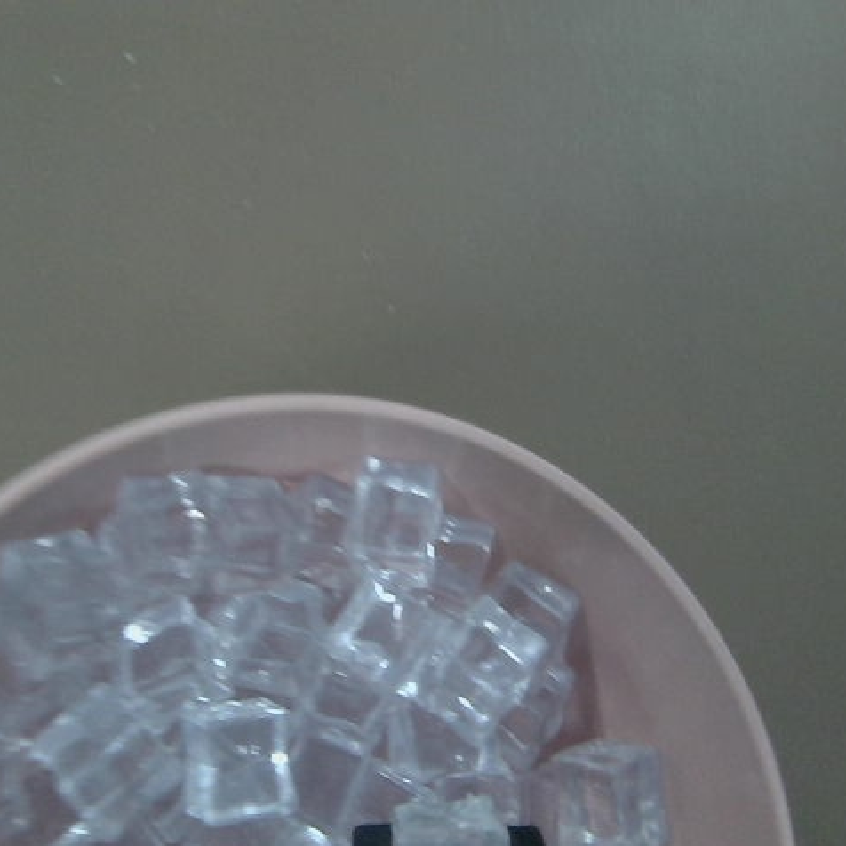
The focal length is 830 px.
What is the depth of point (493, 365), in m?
0.285
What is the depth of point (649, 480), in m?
0.287
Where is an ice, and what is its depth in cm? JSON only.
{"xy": [233, 738], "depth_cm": 19.6}
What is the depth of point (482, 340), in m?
0.286
